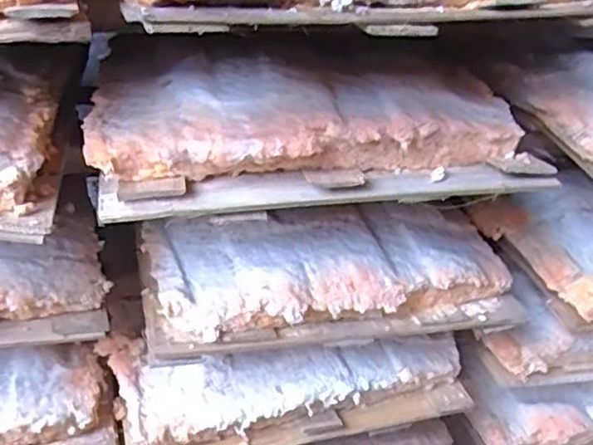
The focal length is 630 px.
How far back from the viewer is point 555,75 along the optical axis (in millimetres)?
377

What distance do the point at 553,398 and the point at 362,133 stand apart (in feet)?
1.03

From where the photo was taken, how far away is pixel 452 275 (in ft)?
1.21

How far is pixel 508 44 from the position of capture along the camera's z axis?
40.6 centimetres

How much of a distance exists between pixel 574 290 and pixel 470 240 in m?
0.07

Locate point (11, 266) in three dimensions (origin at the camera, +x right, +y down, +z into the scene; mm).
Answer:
(-151, 23, 332)

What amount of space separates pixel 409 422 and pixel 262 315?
141 mm

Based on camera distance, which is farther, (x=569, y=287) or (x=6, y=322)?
(x=569, y=287)

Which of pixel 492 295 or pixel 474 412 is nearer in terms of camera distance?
pixel 492 295

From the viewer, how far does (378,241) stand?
0.39 m

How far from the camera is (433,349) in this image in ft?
1.39

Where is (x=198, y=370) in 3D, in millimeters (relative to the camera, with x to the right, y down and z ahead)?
(-60, 90, 382)

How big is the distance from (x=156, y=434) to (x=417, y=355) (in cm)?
17.1

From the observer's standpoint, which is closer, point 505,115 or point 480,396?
point 505,115

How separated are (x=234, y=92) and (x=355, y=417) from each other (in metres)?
0.22

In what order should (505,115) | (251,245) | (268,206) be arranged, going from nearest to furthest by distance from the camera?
(268,206), (505,115), (251,245)

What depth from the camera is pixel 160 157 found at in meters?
0.29

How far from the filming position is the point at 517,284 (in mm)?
470

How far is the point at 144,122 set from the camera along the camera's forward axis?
0.30m

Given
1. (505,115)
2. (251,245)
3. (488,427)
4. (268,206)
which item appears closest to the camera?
(268,206)

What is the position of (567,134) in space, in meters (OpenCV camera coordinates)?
(0.148, -0.048, 0.343)

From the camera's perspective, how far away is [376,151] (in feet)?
1.02

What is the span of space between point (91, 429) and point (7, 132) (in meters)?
0.18
